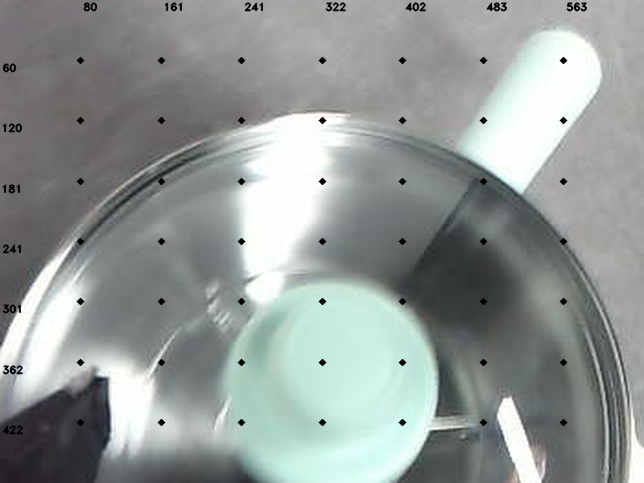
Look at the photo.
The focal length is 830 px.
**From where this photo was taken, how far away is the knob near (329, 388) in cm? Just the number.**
17.3

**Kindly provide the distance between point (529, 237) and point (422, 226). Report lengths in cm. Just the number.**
3.1

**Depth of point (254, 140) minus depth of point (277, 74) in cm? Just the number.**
-17.6

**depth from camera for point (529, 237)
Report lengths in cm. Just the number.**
22.7

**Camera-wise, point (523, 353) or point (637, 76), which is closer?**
point (523, 353)

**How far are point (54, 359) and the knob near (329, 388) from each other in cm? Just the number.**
8.0

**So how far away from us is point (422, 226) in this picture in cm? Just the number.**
24.1

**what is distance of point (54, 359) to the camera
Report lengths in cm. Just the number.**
21.6

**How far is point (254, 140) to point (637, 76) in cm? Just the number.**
27.1

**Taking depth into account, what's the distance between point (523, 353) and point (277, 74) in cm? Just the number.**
22.9

